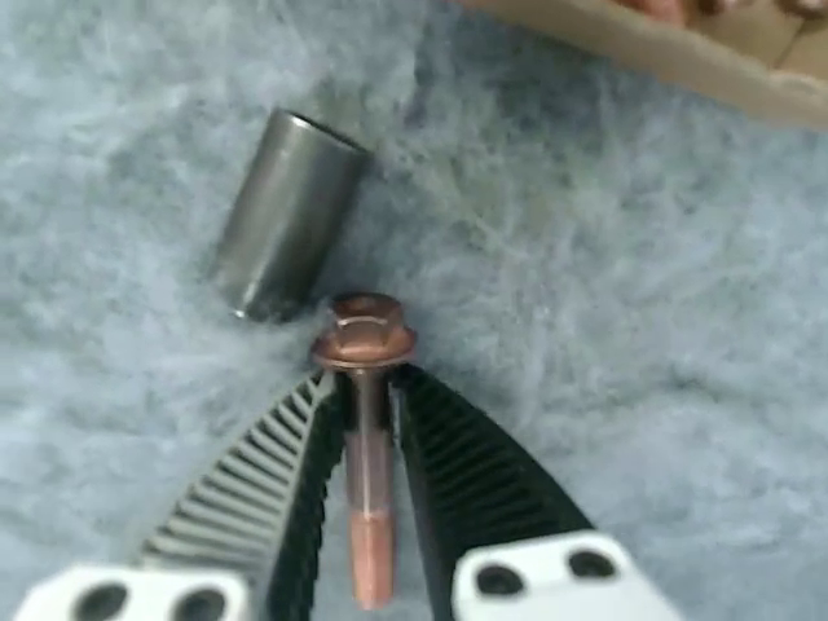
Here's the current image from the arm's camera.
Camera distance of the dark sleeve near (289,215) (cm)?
9.6 centimeters
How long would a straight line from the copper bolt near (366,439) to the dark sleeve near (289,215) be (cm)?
4.6 centimeters
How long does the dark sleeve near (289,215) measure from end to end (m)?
0.036 meters
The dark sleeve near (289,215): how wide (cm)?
1.8 centimeters
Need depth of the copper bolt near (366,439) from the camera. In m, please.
0.115 meters
